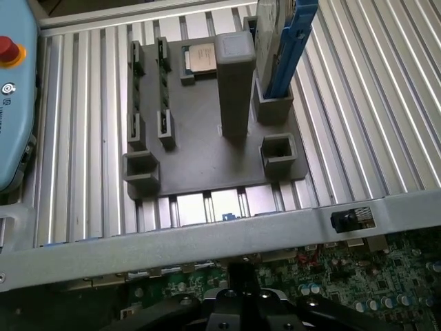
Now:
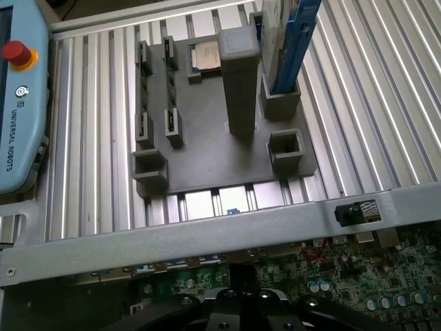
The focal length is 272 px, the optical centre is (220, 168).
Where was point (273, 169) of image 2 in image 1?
[265, 173]
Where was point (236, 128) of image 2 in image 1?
[229, 131]
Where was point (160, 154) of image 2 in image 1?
[153, 156]
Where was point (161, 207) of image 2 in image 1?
[152, 210]
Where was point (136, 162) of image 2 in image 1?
[127, 164]
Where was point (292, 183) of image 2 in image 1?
[284, 187]
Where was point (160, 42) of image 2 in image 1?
[153, 42]
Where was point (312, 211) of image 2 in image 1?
[308, 217]
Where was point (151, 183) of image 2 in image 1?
[143, 184]
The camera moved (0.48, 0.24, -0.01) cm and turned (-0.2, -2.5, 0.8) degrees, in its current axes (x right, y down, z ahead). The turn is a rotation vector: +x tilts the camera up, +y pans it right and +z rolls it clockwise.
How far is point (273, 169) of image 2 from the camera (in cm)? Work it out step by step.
Match in image 1: (265, 173)
Lens distortion: small
Corrected for the turn = (265, 173) rotated by (0.2, 2.5, -0.8) degrees = (277, 171)
Parallax in x = 277 − 273 = 4 px, too small to triangulate
Depth by eye ≈ 30.6 cm
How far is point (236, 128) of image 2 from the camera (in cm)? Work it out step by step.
Match in image 1: (229, 131)
Lens distortion: small
Corrected for the turn = (229, 131) rotated by (0.2, 2.5, -0.8) degrees = (240, 130)
Parallax in x = 240 − 236 = 4 px, too small to triangulate
Depth by eye ≈ 31.7 cm
